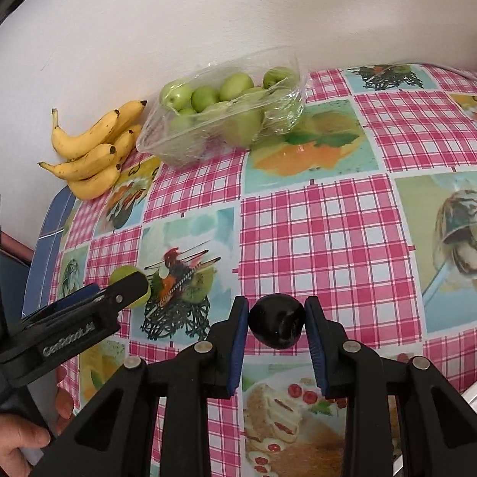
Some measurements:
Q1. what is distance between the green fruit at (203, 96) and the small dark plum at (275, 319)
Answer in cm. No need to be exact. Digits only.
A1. 27

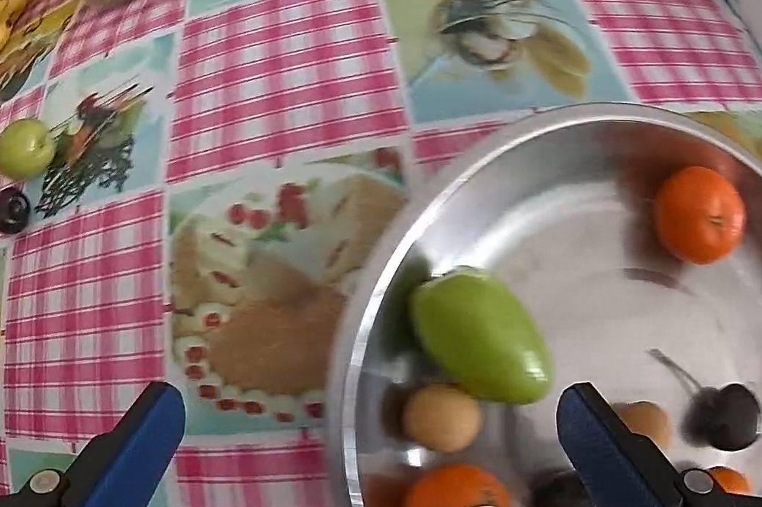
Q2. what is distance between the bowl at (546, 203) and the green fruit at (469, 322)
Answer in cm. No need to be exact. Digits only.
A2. 7

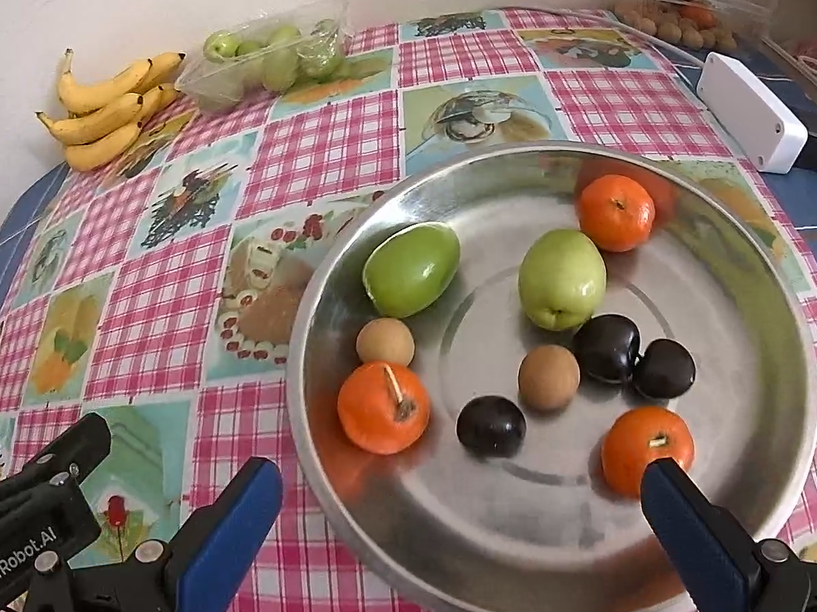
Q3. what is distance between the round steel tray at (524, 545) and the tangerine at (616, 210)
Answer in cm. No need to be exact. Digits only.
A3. 16

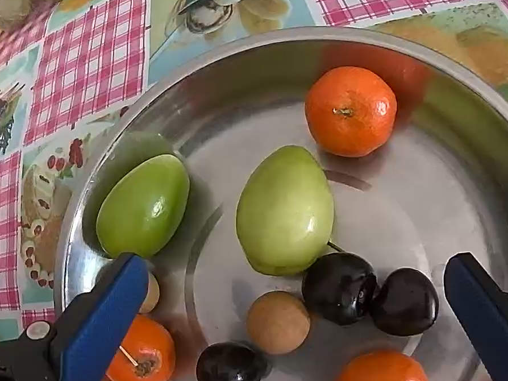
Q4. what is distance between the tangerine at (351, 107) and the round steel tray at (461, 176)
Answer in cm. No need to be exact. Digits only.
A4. 6

